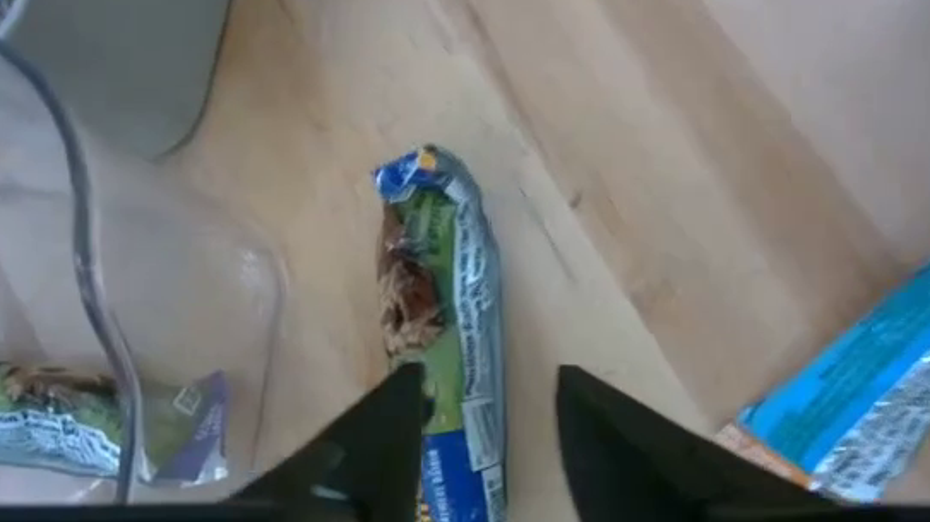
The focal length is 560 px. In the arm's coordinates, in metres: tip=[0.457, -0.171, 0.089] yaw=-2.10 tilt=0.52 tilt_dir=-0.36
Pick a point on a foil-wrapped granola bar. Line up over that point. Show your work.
Foil-wrapped granola bar: at (453, 380)
Spot straight below the gripper: (492, 386)
Offset right in the image ≈ -0.011 m
Offset up in the image ≈ 0.001 m
Image right, in the arm's axes = (cos(yaw), sin(yaw)) = (cos(-2.10), sin(-2.10)) = (-0.505, -0.863)
Image up, in the arm's axes = (-sin(yaw), cos(yaw)) = (0.863, -0.505)
Move = offset right × image right + offset up × image up = -0.011 × (-0.505, -0.863) + 0.001 × (0.863, -0.505) = (0.006, 0.009) m
New position = tip + move = (0.457, -0.171) + (0.006, 0.009) = (0.463, -0.162) m
Distance to move = √(0.006² + 0.009²) = 0.011 m
Lined up before moving (within 0.02 m)? 0.011 < 0.02, so yes
